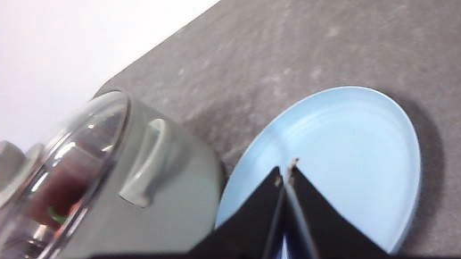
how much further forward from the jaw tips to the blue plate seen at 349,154 19.0 centimeters.
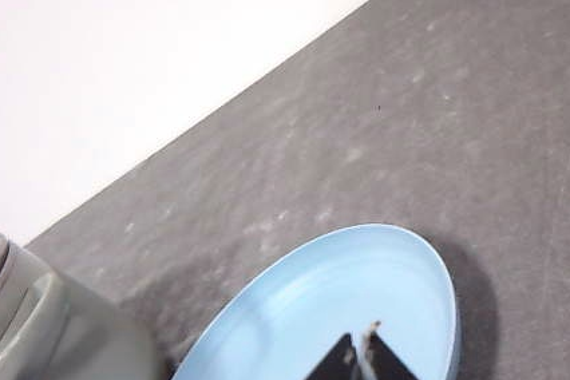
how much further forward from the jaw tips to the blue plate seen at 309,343 18.6 centimeters.
